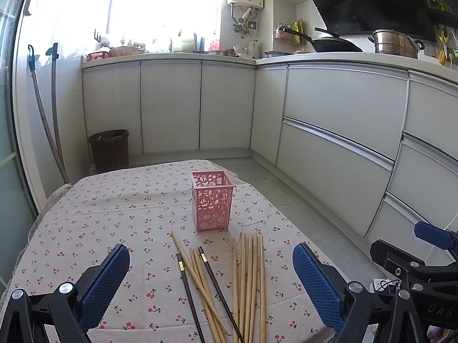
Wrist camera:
From which side should air be blown at the dark waste bin at (110, 147) to move it away from the photo's middle, left or right?
A: right B: left
A
If the camera faces along -z, as in OpenGL, which would have the smaller z coordinate, the long bamboo chopstick at (262, 251) or the wooden chopstick at (218, 336)?
A: the long bamboo chopstick B: the wooden chopstick
A
